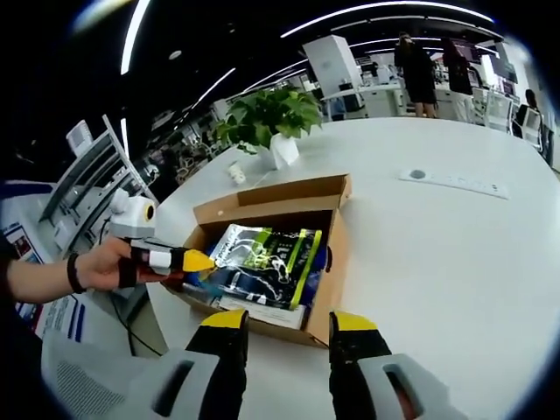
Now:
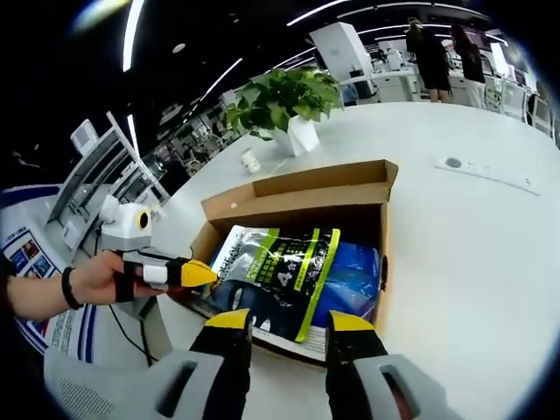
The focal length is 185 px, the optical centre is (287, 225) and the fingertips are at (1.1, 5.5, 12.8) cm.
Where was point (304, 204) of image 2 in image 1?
[279, 211]
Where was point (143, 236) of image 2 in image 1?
[147, 227]
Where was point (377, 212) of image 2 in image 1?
[330, 216]
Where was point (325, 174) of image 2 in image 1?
[295, 187]
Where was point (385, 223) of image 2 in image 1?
[332, 225]
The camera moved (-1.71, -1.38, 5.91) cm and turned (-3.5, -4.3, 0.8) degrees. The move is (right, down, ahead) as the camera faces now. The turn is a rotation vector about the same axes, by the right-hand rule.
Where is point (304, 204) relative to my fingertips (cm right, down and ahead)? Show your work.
Same point in image 1: (279, 211)
Lens distortion: too large to triangulate
Depth ≈ 23.4 cm
Right of the camera = (x − centre x) × depth ÷ focal length = (304 − 287) × 23.4 ÷ 185 = 2.2 cm
Down from the camera = (y − centre y) × depth ÷ focal length = (204 − 225) × 23.4 ÷ 185 = -2.7 cm
From the fingertips = (right, down, depth) − fingertips = (2.2, -2.7, 23.4) − (1.1, 5.5, 12.8) = (1.1, -8.2, 10.6) cm
Would the fingertips close on that exact spot? no
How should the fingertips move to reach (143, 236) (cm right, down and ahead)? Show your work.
Same point in image 1: (147, 227)
Lens distortion: too large to triangulate
Depth ≈ 20.4 cm
Right of the camera ≈ -20.6 cm
Down from the camera ≈ 1.6 cm
From the fingertips = (right, down, depth) − fingertips = (-20.6, 1.6, 20.4) − (1.1, 5.5, 12.8) = (-21.7, -3.9, 7.6) cm
Would the fingertips close on that exact spot? no
